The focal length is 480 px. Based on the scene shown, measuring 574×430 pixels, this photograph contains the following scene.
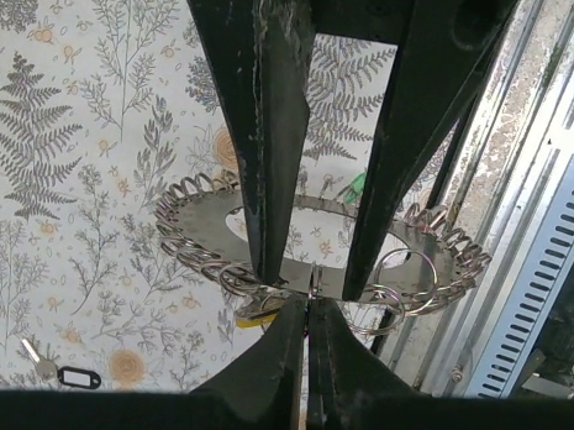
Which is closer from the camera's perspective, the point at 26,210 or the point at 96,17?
the point at 96,17

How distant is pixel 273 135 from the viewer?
0.11 meters

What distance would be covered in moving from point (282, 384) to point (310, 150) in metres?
0.36

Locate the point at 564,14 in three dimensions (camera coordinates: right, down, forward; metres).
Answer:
(0.221, -0.160, 0.375)

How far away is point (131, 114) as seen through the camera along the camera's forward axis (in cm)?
45.5

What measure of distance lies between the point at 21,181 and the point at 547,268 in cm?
50.5

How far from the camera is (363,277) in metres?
0.12

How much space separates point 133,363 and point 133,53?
0.31 metres

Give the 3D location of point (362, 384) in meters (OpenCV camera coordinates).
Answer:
(0.012, 0.028, 0.077)

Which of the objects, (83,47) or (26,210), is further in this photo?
(26,210)

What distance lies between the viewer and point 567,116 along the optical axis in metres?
0.39

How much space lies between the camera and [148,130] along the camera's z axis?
455mm

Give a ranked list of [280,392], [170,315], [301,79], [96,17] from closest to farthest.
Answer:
[280,392] → [301,79] → [96,17] → [170,315]

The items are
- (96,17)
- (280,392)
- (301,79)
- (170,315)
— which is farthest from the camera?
(170,315)

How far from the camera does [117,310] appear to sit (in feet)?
1.62

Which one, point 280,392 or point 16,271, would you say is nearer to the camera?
point 280,392

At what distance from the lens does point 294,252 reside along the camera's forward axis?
0.45 metres

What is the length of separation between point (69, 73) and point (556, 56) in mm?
424

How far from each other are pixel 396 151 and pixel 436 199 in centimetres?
33.8

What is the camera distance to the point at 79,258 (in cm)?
49.2

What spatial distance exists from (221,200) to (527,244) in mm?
317

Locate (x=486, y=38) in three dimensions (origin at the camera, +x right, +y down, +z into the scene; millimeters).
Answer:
(36, -31, 85)

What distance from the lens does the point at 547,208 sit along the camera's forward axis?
403 mm
